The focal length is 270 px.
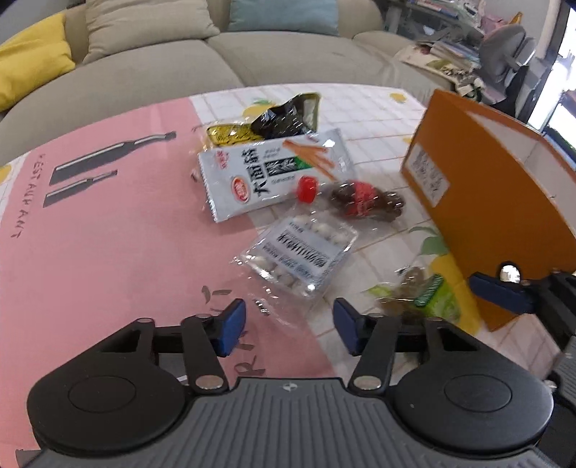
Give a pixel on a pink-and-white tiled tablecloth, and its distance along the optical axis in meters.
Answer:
(108, 234), 0.193 meters

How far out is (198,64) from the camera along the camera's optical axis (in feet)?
1.557

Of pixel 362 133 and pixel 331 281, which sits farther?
pixel 362 133

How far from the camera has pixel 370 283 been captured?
7.84 inches

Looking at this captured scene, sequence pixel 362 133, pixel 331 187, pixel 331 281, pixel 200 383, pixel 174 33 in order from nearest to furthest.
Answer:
pixel 200 383, pixel 331 281, pixel 331 187, pixel 362 133, pixel 174 33

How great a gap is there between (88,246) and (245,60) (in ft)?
1.809

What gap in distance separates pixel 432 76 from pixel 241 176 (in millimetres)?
974

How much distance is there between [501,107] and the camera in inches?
33.04

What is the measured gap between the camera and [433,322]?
0.294 feet

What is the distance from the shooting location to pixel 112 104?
345 millimetres

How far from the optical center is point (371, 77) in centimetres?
55.2

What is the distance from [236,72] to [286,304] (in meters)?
0.542

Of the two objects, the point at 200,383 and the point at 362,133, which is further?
the point at 362,133

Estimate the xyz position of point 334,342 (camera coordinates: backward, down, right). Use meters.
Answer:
(-0.168, 0.068, 0.030)

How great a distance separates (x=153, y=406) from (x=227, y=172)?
0.619 ft

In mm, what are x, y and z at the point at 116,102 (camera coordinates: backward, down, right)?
(-352, -243, -303)

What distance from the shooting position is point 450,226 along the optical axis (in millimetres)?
228

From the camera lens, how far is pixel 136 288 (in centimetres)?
17.0
